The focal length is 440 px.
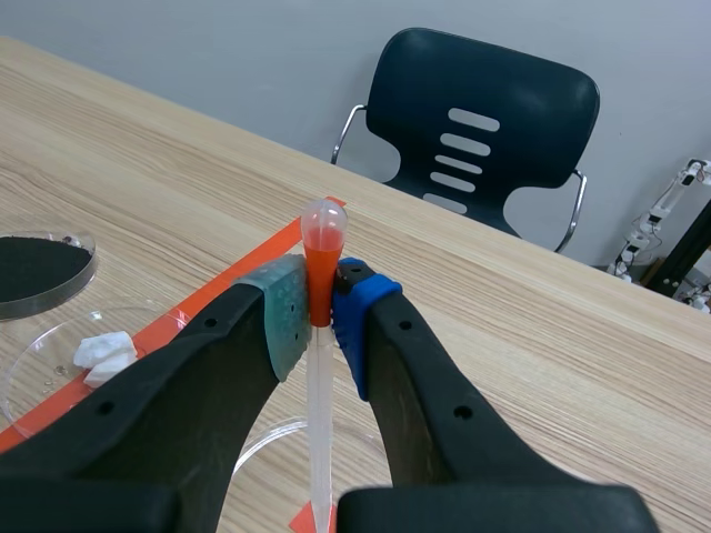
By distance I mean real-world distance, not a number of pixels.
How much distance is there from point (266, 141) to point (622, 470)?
0.427 meters

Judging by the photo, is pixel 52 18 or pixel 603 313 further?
pixel 52 18

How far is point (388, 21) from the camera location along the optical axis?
3.028 feet

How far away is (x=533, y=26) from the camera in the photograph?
3.261ft

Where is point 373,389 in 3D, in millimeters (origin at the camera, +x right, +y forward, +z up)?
(3, 96, -28)

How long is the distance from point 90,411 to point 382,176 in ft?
3.528

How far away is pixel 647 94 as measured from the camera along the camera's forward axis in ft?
3.837

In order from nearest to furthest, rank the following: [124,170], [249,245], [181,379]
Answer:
[181,379] < [249,245] < [124,170]

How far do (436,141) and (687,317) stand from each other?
2.204 ft

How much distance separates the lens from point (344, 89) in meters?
1.002

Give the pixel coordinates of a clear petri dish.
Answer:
(261, 439)

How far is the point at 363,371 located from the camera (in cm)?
10.1

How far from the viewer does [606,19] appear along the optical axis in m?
1.014

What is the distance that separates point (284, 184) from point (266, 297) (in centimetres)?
33.0

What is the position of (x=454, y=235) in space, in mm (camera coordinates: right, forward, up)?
(85, 397, 26)

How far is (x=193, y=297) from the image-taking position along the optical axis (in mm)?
277

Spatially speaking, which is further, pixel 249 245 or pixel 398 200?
pixel 398 200

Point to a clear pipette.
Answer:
[323, 238]

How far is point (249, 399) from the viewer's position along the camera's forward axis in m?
0.094
